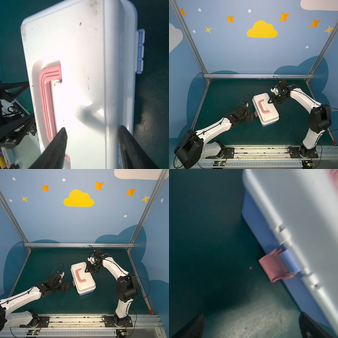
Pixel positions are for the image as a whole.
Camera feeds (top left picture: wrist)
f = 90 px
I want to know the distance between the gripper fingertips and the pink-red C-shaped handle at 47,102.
0.07 meters away.
